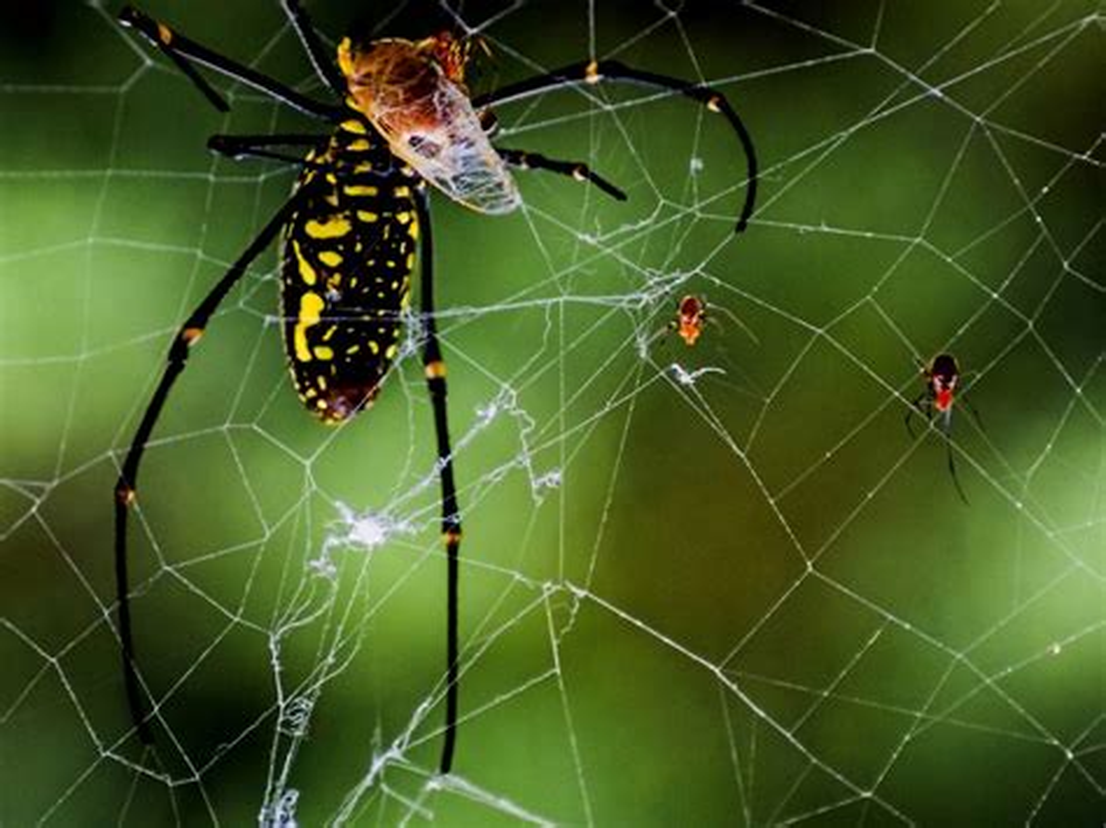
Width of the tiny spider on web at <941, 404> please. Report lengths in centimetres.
~0.5 centimeters

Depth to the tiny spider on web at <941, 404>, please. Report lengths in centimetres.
~16.6 centimeters

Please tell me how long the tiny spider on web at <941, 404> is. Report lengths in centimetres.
~1.2 centimeters

